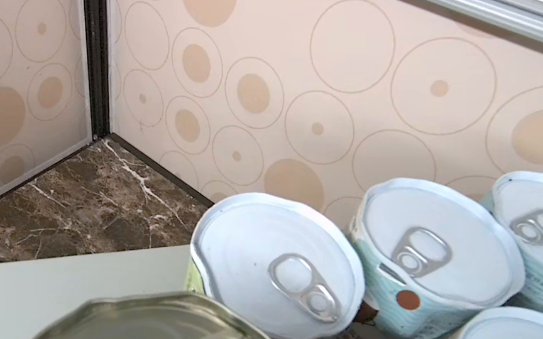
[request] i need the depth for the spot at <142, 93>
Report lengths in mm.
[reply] Depth: 810 mm.
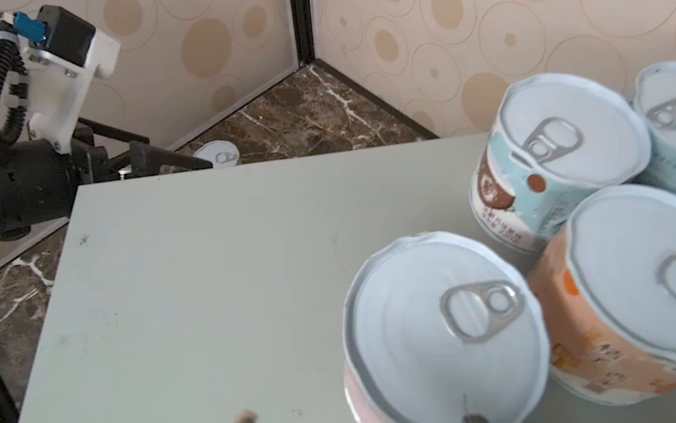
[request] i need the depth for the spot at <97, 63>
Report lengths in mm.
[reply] Depth: 312 mm.
